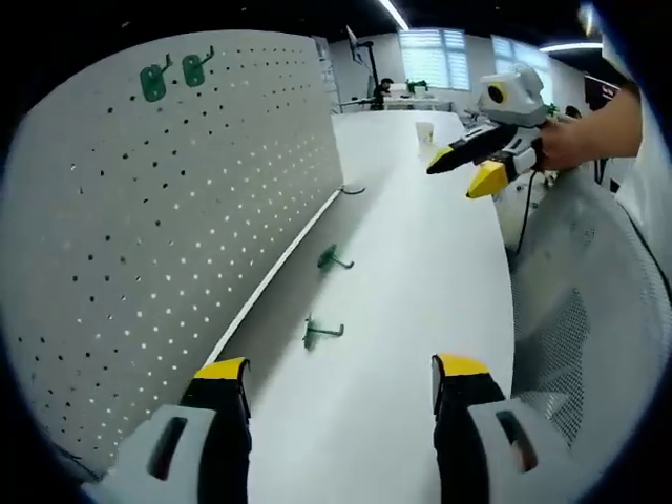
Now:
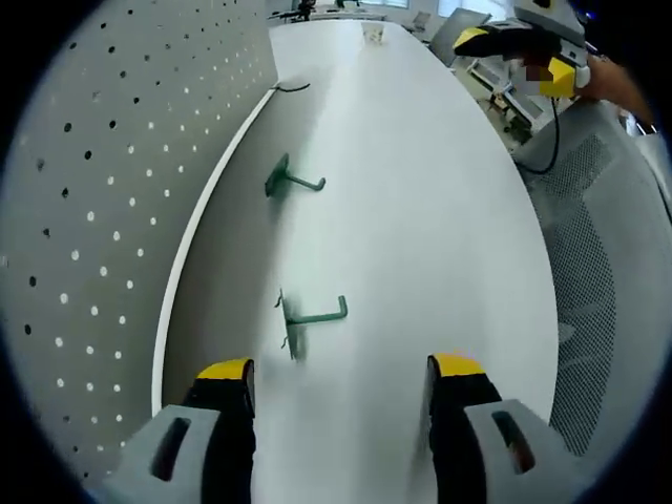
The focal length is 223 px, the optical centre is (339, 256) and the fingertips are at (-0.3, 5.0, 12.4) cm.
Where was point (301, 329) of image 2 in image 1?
[315, 337]
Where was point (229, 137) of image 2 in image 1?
[297, 230]
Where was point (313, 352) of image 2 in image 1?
[320, 354]
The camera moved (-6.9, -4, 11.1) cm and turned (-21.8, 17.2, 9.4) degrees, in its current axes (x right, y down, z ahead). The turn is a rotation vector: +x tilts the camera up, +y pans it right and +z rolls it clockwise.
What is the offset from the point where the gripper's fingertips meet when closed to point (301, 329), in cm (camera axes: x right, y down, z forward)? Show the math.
Match in image 1: (315, 337)
Lens distortion: small
Corrected for the turn = (315, 337) rotated by (21.8, -17.2, -9.4) degrees = (254, 259)
Parallax in y = 259 - 329 = -70 px
Pixels from centre = 259 - 256 = 3 px
Depth = (focal length · move down - pixels from centre · move ahead) / parallax = (223 · (-4) - 3 · 11.1) / (-70) = (-892 - 33.3) / (-70) = -925.3 / (-70) = 13.2 cm
Right of the camera ≈ -2.4 cm
Down from the camera ≈ 4.6 cm
Offset = (right, down, depth) - fingertips = (-2.4, 4.6, 13.2) - (-0.3, 5.0, 12.4) = (-2.1, -0.4, 0.8) cm
Between the fingers? maybe
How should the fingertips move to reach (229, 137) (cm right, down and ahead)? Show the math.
Match in image 1: (297, 230)
Lens distortion: too large to triangulate
Estimated depth ≈ 20.2 cm
Right of the camera ≈ -12.3 cm
Down from the camera ≈ -13.4 cm
Offset = (right, down, depth) - fingertips = (-12.3, -13.4, 20.2) - (-0.3, 5.0, 12.4) = (-12.0, -18.4, 7.8) cm
Between the fingers? no
